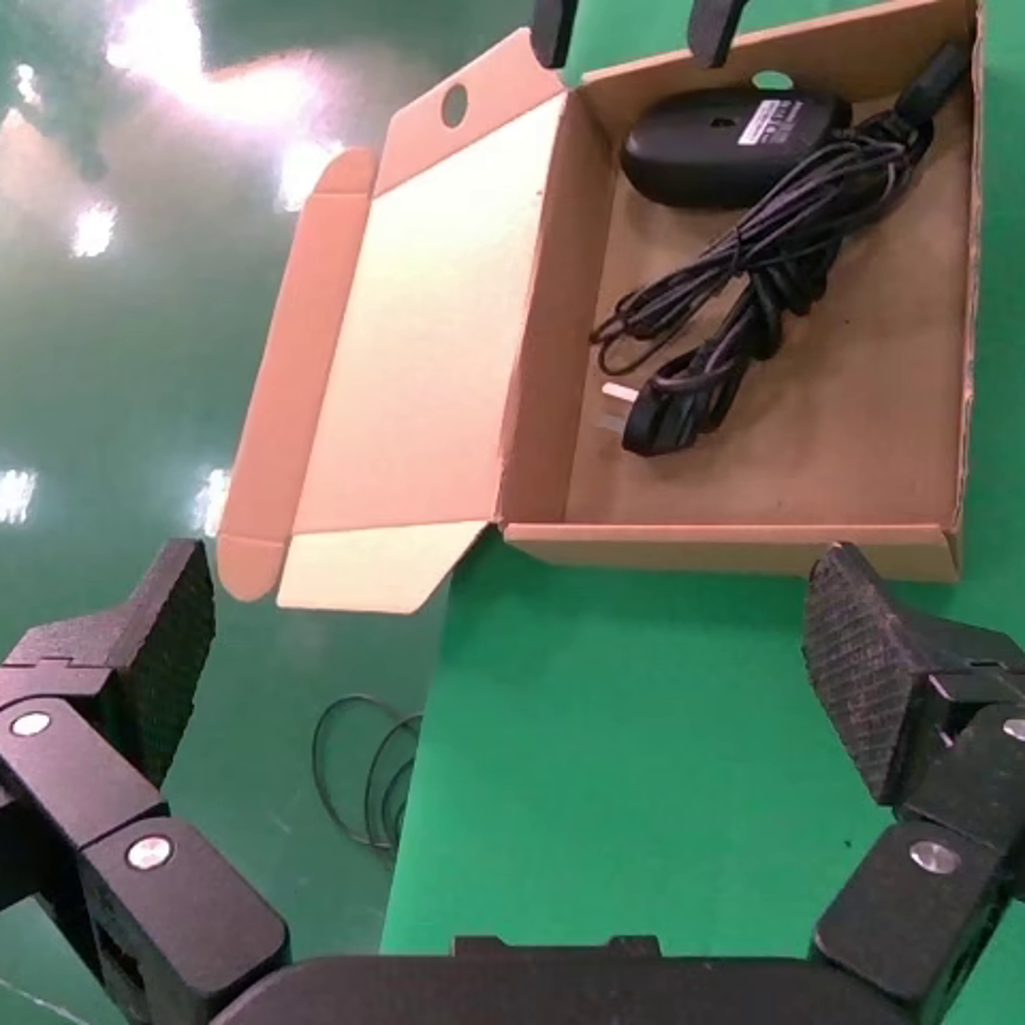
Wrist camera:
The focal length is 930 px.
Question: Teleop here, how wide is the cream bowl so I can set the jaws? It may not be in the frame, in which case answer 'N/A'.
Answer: N/A

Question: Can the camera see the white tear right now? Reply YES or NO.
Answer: NO

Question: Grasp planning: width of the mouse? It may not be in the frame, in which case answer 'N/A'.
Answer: 2.2 in

